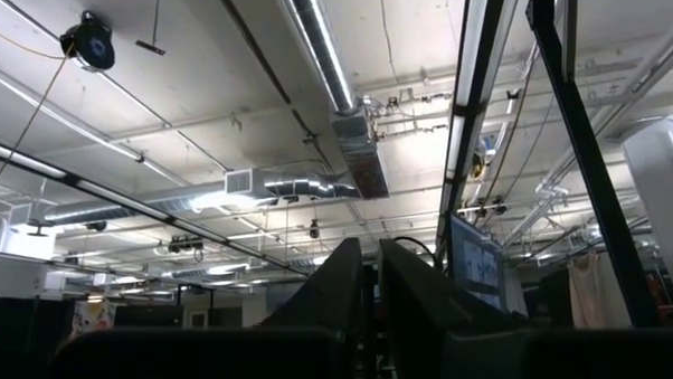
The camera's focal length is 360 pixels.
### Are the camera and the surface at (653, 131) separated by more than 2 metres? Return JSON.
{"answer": true}

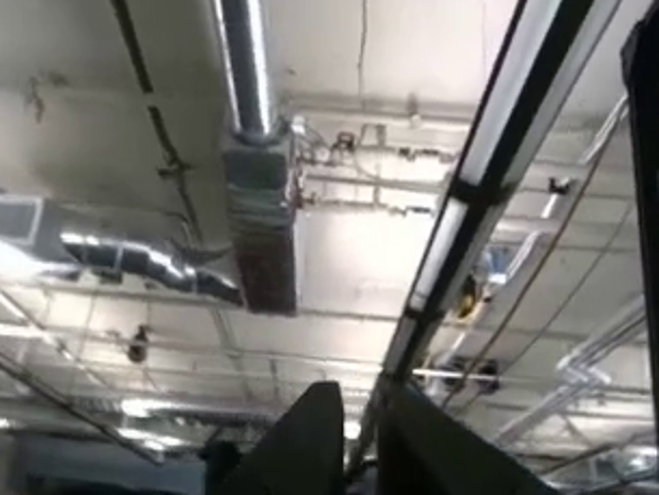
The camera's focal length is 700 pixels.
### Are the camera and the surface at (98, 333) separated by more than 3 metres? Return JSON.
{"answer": true}

